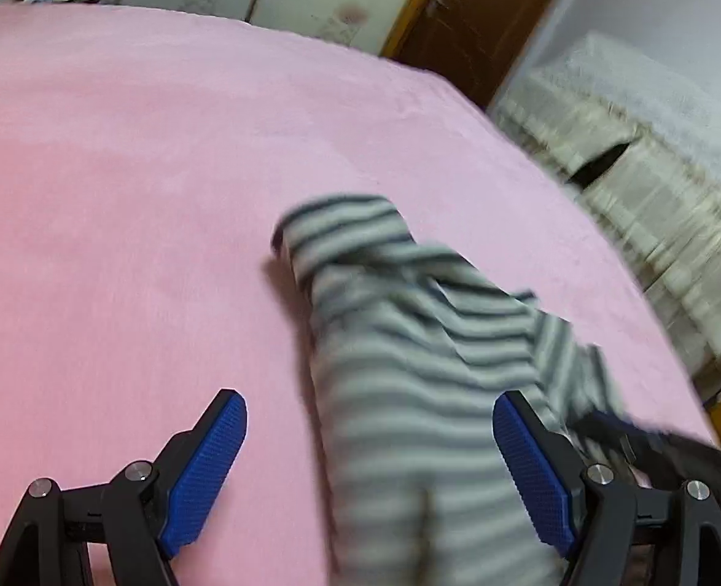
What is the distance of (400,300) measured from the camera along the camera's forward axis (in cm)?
20.2

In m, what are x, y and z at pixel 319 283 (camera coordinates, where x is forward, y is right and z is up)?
(0.208, -0.023, 0.005)

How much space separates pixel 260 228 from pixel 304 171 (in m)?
0.115

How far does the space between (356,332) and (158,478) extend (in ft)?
0.429

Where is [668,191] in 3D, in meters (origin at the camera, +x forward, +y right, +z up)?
(0.869, 0.974, 0.325)

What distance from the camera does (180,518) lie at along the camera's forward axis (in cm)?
6.3

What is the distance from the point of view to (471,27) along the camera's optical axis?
210.3cm

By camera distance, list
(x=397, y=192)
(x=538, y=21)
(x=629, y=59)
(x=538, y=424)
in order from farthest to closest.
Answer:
(x=538, y=21) > (x=629, y=59) > (x=397, y=192) > (x=538, y=424)

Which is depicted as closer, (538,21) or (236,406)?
(236,406)

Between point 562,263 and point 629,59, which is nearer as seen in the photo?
point 562,263

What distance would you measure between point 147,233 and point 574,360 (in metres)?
0.329

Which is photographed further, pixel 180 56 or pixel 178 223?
pixel 180 56

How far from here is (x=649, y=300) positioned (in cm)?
89.4

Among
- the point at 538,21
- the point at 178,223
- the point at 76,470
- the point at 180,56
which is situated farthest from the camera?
the point at 538,21

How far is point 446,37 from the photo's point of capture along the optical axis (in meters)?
2.152

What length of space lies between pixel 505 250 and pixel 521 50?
2787mm

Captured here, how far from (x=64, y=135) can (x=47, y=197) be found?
0.370 ft

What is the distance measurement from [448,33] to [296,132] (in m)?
2.444

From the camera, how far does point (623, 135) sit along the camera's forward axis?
3.442 feet

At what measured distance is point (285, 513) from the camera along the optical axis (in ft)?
0.480

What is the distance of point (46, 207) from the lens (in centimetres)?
20.1

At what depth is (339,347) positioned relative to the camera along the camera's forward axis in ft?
0.611

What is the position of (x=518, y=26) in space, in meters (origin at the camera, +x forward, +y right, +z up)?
(2.097, 1.153, 1.969)
